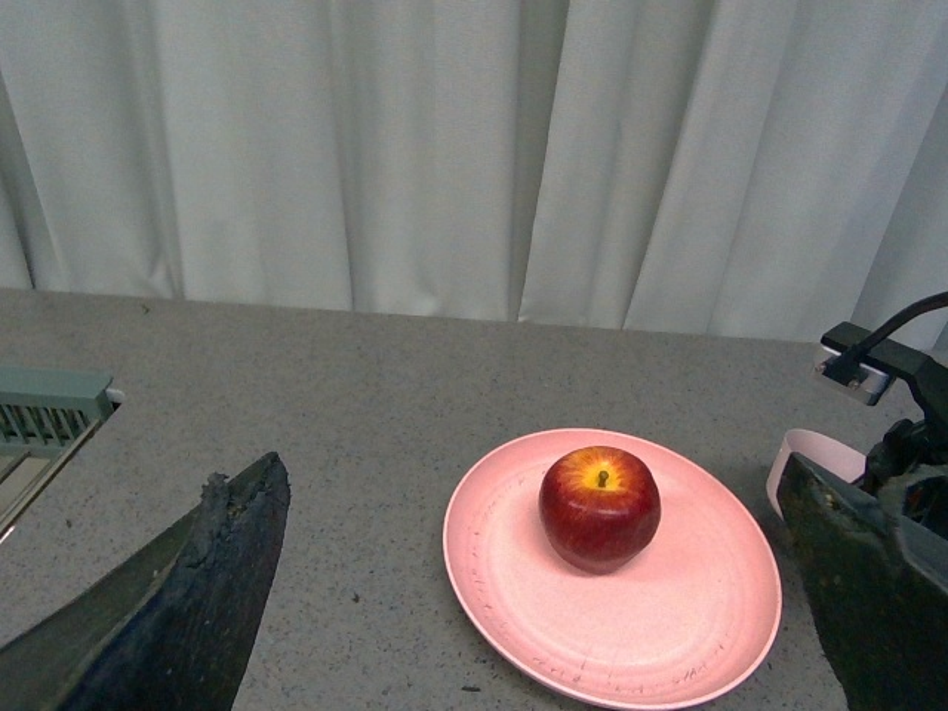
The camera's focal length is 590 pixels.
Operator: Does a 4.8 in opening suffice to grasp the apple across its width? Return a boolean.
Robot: True
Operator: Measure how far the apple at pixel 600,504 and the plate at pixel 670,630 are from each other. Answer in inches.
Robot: Approx. 3.7 in
